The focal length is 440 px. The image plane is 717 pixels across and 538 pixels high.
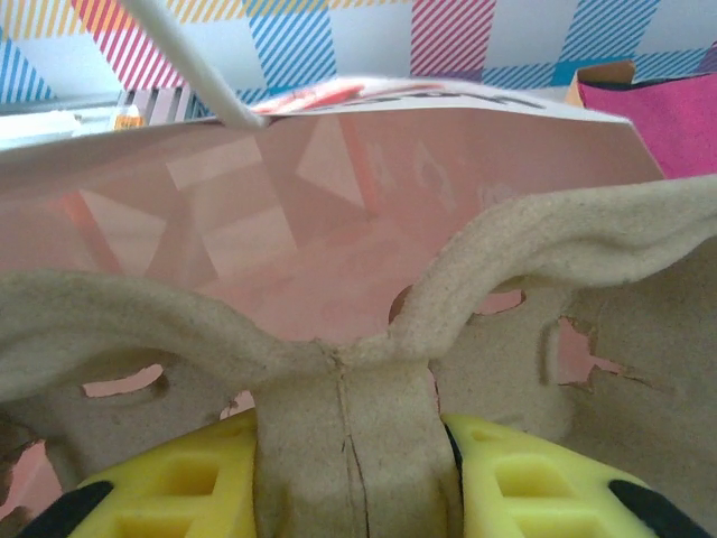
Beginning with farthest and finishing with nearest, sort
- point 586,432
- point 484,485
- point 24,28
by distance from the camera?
1. point 24,28
2. point 586,432
3. point 484,485

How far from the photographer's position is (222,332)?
64 mm

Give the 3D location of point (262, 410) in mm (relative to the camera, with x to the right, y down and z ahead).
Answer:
(-14, 22, 70)

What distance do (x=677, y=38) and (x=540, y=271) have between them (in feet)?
1.99

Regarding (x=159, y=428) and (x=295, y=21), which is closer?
(x=159, y=428)

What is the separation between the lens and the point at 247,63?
0.51 meters

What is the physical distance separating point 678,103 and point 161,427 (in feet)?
1.56

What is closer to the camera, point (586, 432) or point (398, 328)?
point (398, 328)

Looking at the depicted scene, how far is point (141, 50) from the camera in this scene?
0.48 m

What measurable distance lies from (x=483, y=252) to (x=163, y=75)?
22.04 inches

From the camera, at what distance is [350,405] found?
0.07 metres

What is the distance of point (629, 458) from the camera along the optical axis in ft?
0.40

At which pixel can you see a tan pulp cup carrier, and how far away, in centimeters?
(347, 382), 6.9 centimeters

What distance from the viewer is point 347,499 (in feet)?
0.21

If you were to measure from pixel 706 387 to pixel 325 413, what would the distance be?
0.10m

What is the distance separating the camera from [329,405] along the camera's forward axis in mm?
68

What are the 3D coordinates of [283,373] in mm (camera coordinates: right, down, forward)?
(-11, 16, 67)

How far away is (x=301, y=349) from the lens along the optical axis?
0.07 metres
